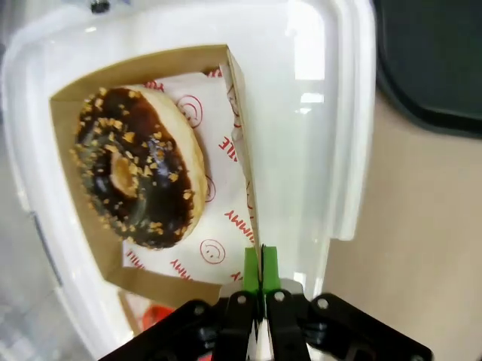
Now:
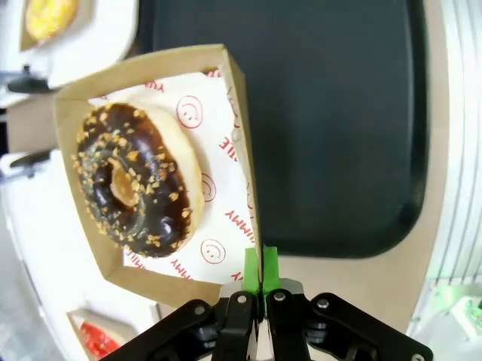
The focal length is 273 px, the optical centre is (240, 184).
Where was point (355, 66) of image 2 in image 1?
out of view
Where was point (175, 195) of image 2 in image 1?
moved
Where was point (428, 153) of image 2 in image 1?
out of view
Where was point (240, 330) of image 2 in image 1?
on the gripper
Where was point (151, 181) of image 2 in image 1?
moved
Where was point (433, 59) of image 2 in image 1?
out of view
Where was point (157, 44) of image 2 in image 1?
out of view
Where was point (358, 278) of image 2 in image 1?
out of view
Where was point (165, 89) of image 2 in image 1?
moved
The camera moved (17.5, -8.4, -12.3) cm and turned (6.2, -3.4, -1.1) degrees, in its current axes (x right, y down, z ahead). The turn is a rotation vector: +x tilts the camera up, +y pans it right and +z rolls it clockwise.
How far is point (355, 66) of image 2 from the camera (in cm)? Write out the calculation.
Match in image 1: out of view, so can't triangulate
Depth by eye ≈ 20.8 cm
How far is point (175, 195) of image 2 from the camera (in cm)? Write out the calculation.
Match in image 1: it moved, so can't triangulate
Depth by eye ≈ 13.5 cm
